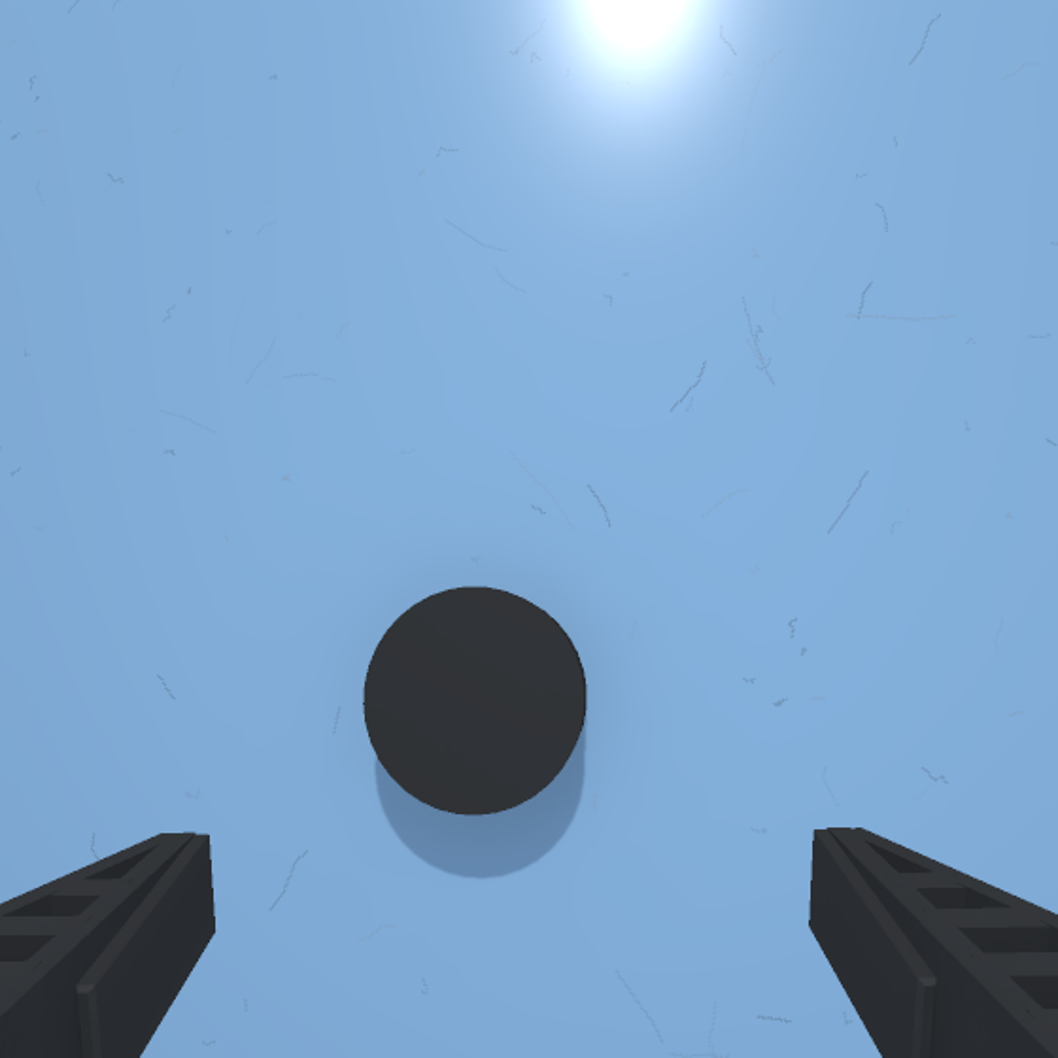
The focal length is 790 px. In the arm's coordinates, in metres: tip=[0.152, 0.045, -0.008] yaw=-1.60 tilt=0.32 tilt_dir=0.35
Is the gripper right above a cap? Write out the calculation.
Cap: at (475, 699)
Spot straight below the gripper: (552, 794)
Offset right in the image ≈ -0.015 m
Offset up in the image ≈ 0.021 m
Image right, in the arm's axes = (cos(yaw), sin(yaw)) = (cos(-1.60), sin(-1.60)) = (-0.029, -1.000)
Image up, in the arm's axes = (-sin(yaw), cos(yaw)) = (1.000, -0.029)
Move = offset right × image right + offset up × image up = -0.015 × (-0.029, -1.000) + 0.021 × (1.000, -0.029) = (0.021, 0.014) m
Target = tip + move = (0.152, 0.045) + (0.021, 0.014) = (0.173, 0.059) m
Distance to move = √(0.021² + 0.014²) = 0.025 m
Lined up (within 0.02 m)? 0.025 ≥ 0.02, so no
